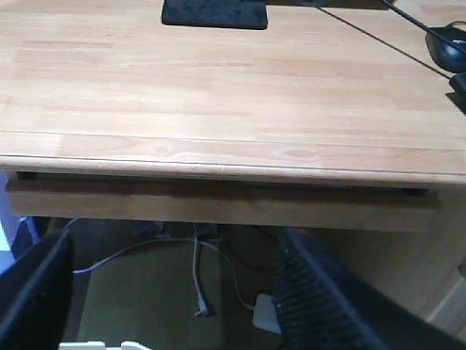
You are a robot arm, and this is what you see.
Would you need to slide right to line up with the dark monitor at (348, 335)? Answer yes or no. Yes.
